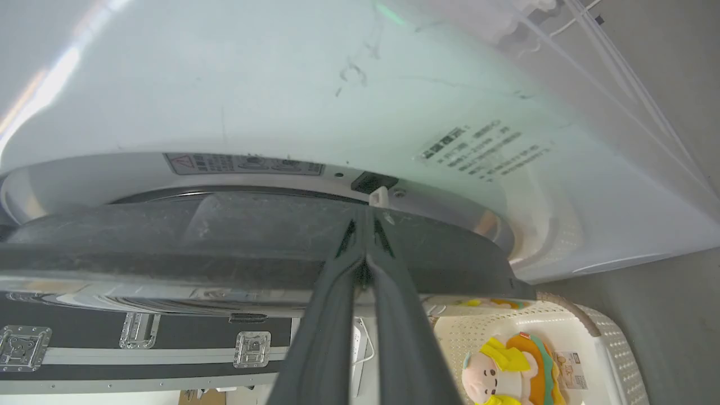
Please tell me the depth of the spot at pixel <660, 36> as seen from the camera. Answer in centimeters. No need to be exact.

About 41cm

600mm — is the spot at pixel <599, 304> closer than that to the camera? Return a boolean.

True

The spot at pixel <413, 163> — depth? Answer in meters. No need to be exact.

About 0.11m

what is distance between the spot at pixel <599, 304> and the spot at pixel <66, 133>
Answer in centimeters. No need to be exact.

About 61cm

